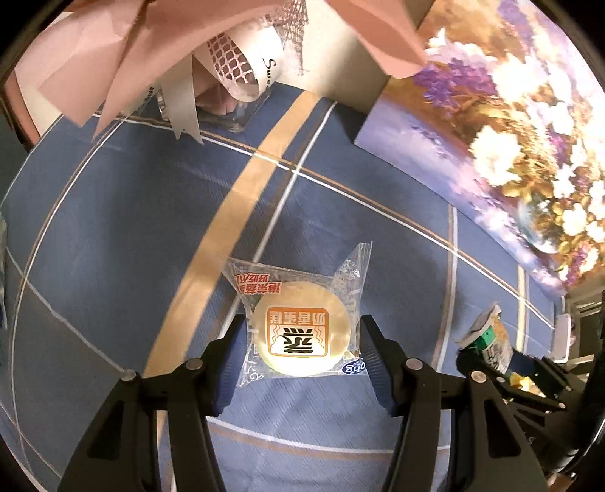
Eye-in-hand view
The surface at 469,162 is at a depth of 8 in.
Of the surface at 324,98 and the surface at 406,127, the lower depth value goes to the surface at 406,127.
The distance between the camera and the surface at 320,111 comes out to 10 in.
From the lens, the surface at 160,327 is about 6 in away.
